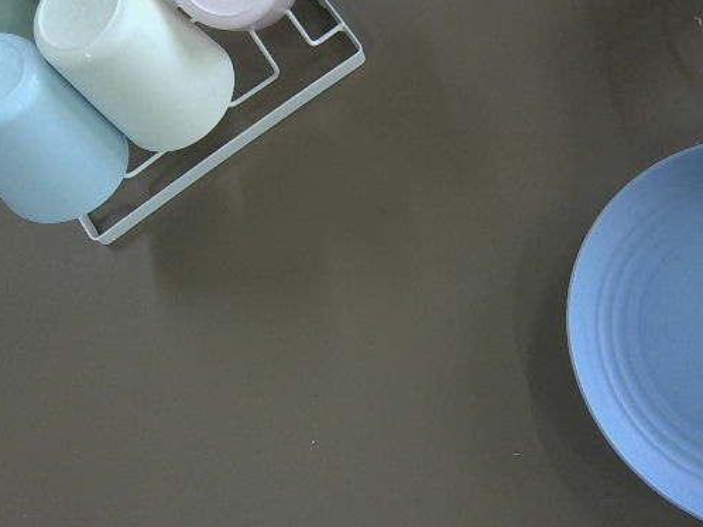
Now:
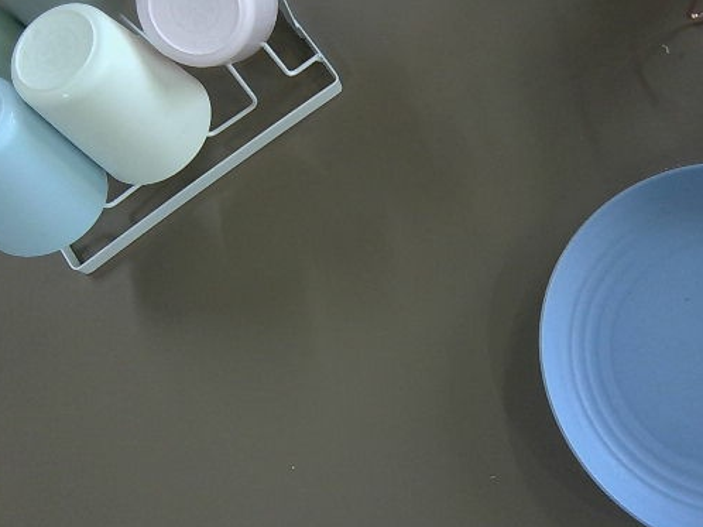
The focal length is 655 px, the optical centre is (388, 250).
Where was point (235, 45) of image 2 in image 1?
[260, 8]
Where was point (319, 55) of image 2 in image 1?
[342, 25]
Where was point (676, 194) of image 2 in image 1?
out of view
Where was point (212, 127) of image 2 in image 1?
[234, 96]
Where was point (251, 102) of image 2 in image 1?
[273, 71]
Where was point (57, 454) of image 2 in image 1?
[75, 424]
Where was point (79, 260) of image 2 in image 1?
[98, 230]
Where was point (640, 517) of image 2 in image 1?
[667, 496]
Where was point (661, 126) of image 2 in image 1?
[693, 100]
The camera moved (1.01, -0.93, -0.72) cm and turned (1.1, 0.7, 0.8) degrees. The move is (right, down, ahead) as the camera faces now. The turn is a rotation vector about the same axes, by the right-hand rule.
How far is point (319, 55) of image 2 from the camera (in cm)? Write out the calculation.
Same point in image 1: (342, 25)
Lens distortion: small
Corrected for the turn = (342, 25) rotated by (-1.1, -0.7, -0.8) degrees = (331, 39)
Shift in y = 39 - 55 = -16 px
Pixels from centre = 39 - 250 = -211 px
Depth = (focal length * move down - pixels from centre * move ahead) / shift = (655 * (-0.93) - (-211) * (-0.72)) / (-16) = (-609.15 - 151.92) / (-16) = -761.07 / (-16) = 47.6 cm
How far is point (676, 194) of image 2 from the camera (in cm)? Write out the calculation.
Same point in image 1: out of view, so can't triangulate
Depth ~ 40.8 cm
